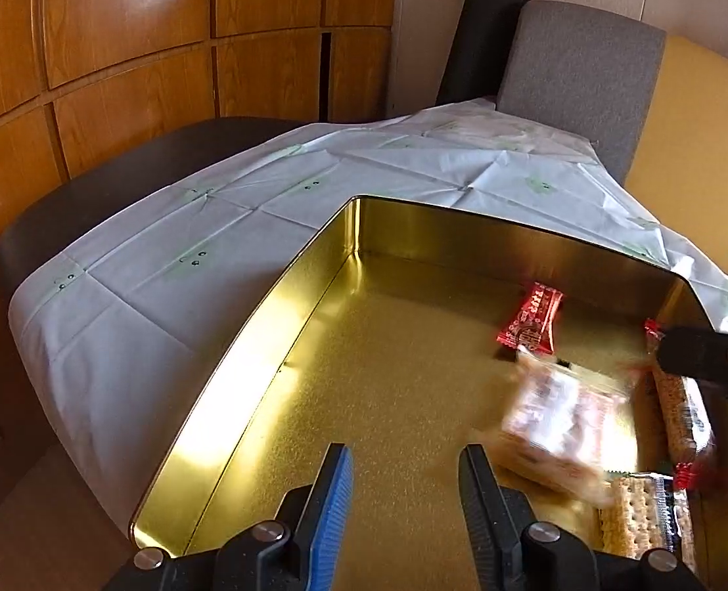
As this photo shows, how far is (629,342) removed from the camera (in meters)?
0.256

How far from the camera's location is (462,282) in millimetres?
302

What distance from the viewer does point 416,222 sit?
0.992 feet

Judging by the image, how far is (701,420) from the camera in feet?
0.519

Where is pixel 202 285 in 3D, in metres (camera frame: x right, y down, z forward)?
(-0.129, -0.011, 0.305)

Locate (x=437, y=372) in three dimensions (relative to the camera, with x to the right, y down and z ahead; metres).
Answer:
(0.044, 0.045, 0.235)

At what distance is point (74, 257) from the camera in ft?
1.135

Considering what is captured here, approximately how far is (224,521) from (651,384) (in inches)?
10.98

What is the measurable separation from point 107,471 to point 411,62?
4.875 ft

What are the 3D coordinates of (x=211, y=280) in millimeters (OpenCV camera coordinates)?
(-123, -15, 310)

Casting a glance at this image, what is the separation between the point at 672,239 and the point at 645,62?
25.04 inches

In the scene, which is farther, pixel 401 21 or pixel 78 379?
pixel 401 21

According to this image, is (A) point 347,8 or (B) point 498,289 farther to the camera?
(A) point 347,8

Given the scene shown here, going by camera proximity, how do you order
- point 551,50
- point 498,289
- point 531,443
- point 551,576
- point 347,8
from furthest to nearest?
point 347,8, point 551,50, point 498,289, point 531,443, point 551,576

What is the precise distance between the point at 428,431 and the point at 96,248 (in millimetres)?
373

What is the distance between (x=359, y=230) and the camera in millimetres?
316

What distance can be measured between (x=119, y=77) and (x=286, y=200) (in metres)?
0.536

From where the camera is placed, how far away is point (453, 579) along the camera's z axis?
141 mm

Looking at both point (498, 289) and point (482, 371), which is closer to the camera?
point (482, 371)

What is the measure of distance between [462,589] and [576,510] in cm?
7.2

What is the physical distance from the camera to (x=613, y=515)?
5.48 inches

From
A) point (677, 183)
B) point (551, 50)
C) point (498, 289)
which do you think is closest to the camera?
point (498, 289)

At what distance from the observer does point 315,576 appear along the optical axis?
0.065m
